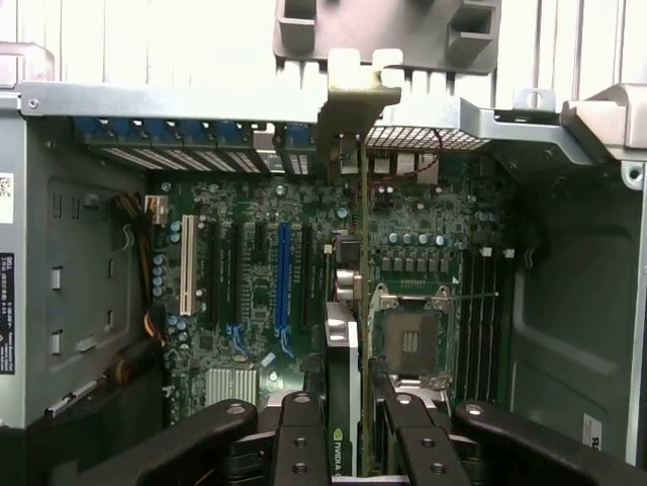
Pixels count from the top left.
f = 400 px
the point at [136, 97] to the point at [262, 425] depth separation (cm) = 10
camera depth of the point at [226, 158] (cm) = 28
measured depth of the point at [141, 454] (cm) = 8
the point at [310, 286] or the point at [217, 163] in front = point at [217, 163]
distance between the point at [159, 239] and the point at [217, 163] (cm) = 10
distance camera to the point at [159, 239] (cm) = 35
spatial distance the point at [226, 158] to the point at [136, 97] (cm) = 8
